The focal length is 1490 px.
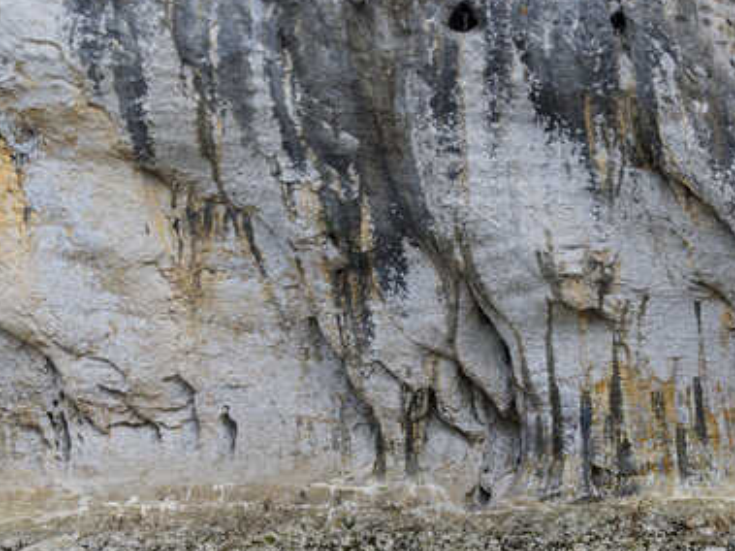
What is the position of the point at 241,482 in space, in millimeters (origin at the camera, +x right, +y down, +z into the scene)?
(-2157, 3530, 25222)

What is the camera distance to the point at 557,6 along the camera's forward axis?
24065 mm

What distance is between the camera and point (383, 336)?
25207mm

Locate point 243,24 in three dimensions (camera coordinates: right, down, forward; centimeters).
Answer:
(-206, -414, 2487)

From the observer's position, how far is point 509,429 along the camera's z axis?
2504 centimetres

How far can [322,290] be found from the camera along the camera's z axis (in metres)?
25.4

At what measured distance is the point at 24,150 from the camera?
82.7 ft

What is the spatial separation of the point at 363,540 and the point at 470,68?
775cm

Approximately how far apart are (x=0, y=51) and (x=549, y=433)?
36.1 ft

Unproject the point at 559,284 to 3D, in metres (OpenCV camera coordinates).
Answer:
(3.08, 0.15, 24.01)

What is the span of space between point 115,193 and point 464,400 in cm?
692

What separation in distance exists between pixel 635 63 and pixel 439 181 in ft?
11.7

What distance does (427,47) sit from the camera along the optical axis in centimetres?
2441

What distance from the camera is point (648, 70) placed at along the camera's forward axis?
23.4 meters

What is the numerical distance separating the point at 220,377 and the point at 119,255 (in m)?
2.74

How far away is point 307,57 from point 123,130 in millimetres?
3329

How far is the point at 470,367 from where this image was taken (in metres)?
24.9

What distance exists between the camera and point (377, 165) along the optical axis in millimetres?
24997
